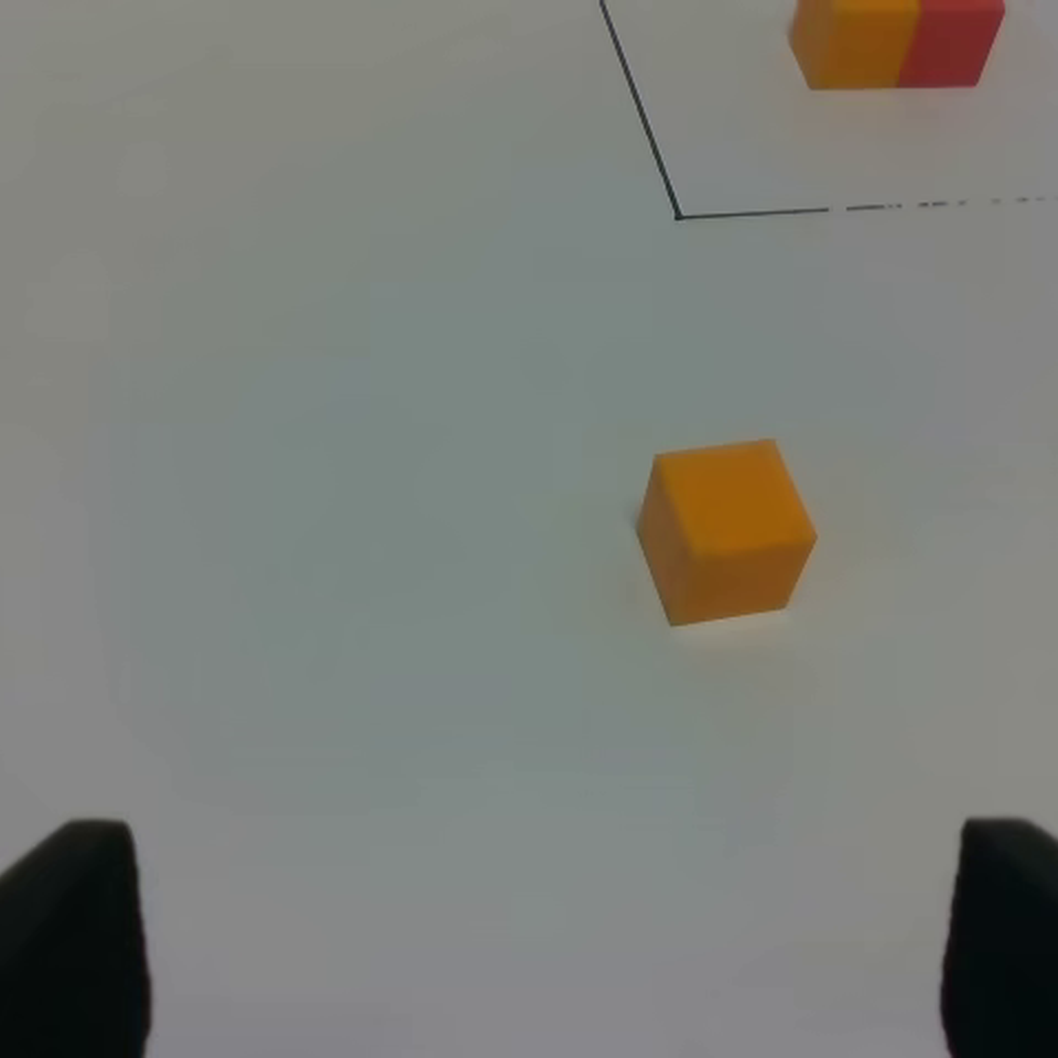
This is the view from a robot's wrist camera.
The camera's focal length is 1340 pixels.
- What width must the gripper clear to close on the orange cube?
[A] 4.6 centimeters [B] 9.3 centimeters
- A
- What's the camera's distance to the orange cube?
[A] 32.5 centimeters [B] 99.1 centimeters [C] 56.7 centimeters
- A
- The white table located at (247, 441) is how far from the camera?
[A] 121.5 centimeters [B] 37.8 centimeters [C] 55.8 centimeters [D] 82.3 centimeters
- B
